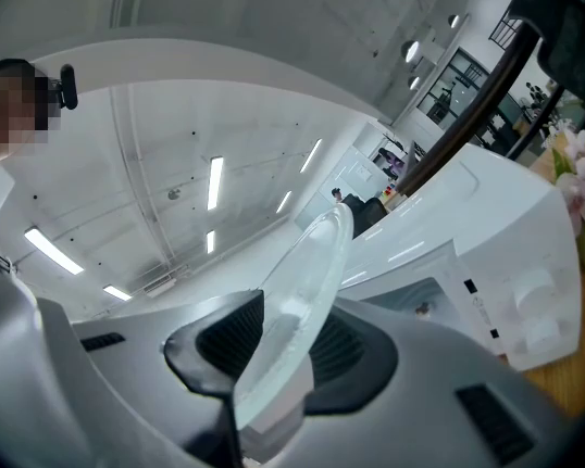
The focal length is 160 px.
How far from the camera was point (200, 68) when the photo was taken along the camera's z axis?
545 millimetres

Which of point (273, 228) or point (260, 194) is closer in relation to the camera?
point (260, 194)

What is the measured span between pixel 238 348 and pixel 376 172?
4.893 metres

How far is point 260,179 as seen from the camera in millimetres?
4111

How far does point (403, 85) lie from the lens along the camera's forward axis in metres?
3.175

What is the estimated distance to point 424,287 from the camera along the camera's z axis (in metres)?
0.364

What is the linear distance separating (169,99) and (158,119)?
311mm

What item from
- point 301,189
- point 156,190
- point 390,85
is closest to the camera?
point 156,190

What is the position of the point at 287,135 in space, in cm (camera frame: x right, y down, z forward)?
(-9.6, -236.5, 350.5)

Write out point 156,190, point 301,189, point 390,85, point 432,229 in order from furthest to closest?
point 301,189 > point 390,85 > point 156,190 > point 432,229

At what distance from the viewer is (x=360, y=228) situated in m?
1.435

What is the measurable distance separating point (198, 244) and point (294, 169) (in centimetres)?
369.6

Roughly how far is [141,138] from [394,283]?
9.055 feet

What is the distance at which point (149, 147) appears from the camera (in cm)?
160.9

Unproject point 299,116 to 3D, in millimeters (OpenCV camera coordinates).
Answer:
(194, -2671, 3195)

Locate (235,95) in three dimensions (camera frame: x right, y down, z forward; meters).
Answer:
(-0.872, -2.143, 1.921)

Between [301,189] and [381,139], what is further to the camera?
[301,189]

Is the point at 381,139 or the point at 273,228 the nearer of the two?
the point at 381,139

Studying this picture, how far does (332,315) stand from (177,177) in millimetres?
3216

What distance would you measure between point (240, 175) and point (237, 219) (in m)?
1.736

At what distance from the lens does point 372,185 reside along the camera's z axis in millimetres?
4231

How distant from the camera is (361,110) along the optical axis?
7.699 ft

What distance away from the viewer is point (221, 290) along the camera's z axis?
172.91 inches
